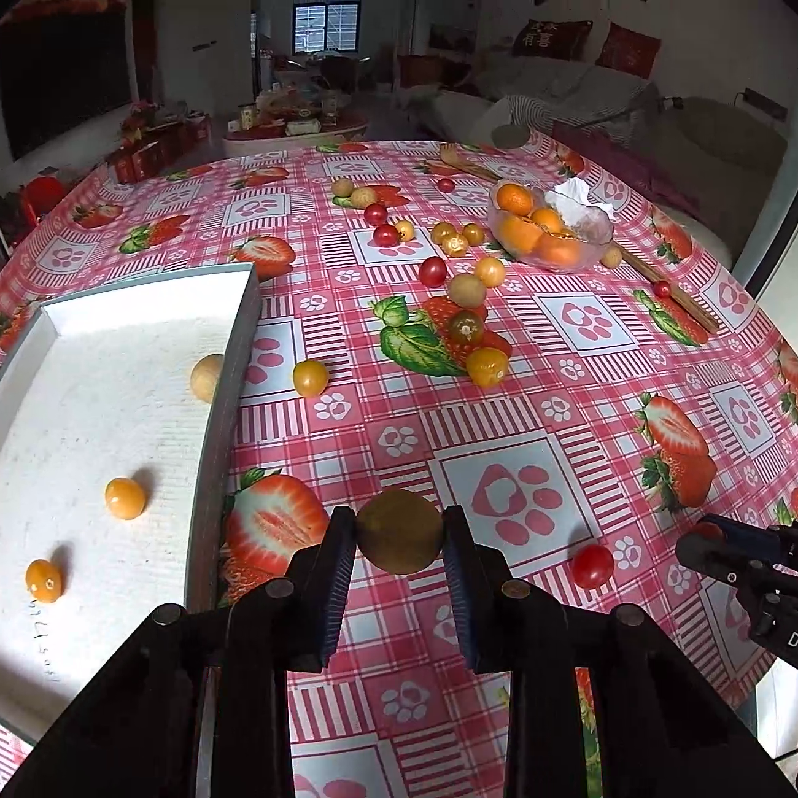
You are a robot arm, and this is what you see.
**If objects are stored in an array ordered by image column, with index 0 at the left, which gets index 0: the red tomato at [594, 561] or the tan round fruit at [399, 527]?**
The tan round fruit.

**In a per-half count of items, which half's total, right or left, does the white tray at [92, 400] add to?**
Left.

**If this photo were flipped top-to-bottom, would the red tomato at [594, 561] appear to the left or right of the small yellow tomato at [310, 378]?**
Right.

